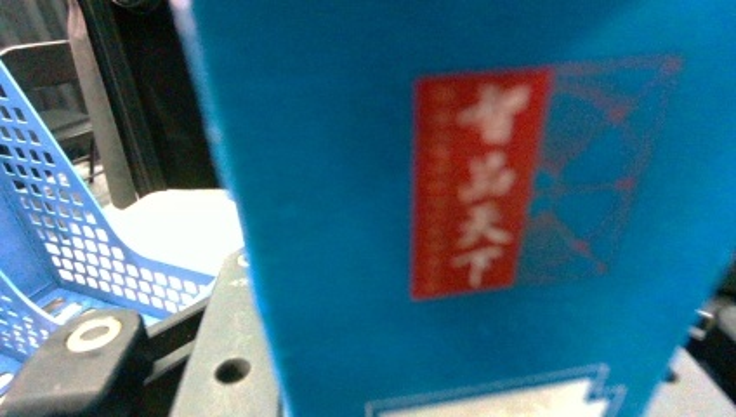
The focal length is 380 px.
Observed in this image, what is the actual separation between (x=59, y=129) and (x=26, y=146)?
1.664m

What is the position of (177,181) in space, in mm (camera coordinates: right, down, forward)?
(-786, -113, 1552)

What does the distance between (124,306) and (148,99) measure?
1.222 metres

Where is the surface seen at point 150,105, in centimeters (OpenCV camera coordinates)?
(-80.7, -38.4, 138.5)

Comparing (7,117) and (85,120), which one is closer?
(7,117)

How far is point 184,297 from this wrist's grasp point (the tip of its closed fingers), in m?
0.303

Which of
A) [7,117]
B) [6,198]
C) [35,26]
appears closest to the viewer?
[7,117]

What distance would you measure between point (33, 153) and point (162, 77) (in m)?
1.176

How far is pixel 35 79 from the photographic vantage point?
4.809ft

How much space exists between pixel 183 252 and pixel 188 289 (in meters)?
0.171

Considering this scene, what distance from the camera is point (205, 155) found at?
1489mm

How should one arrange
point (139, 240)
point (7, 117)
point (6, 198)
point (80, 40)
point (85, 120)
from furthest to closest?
1. point (85, 120)
2. point (80, 40)
3. point (139, 240)
4. point (6, 198)
5. point (7, 117)

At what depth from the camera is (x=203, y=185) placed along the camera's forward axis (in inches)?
61.20

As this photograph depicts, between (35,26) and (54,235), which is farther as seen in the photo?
(35,26)

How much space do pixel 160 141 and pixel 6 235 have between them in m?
1.207

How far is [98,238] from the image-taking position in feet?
1.153

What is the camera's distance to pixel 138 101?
4.481ft

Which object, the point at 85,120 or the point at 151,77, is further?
the point at 85,120

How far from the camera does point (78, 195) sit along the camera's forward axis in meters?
0.325

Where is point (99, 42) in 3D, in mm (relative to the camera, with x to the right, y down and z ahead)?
(-868, -538, 1208)

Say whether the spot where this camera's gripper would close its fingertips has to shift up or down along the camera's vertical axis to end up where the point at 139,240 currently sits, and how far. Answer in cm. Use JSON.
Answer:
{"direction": "down", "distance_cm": 4.1}

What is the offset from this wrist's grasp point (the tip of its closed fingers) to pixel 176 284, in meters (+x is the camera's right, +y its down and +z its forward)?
(-0.185, 0.067, 0.232)

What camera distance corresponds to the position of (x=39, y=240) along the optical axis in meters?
0.394

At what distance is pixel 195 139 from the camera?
1459 mm

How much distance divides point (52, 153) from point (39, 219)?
0.115m

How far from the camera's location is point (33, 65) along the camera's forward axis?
4.737ft
